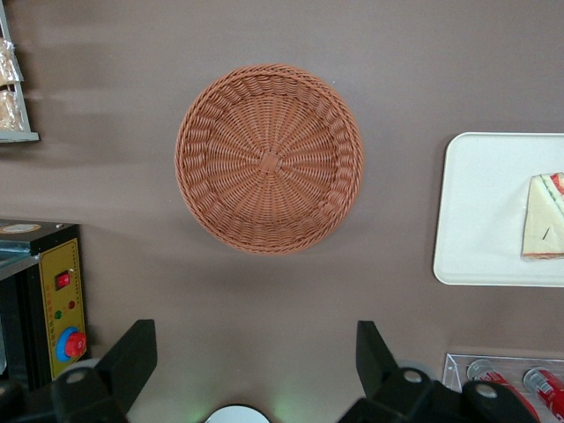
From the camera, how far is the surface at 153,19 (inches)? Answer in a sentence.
In this image, the depth of the surface at 153,19 is roughly 21.4 in.

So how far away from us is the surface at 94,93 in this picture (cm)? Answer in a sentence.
In this image, the depth of the surface at 94,93 is roughly 57.1 cm.

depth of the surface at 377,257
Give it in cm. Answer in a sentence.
In camera coordinates, the surface at 377,257 has a depth of 61.4 cm.

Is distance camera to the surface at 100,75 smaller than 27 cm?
No

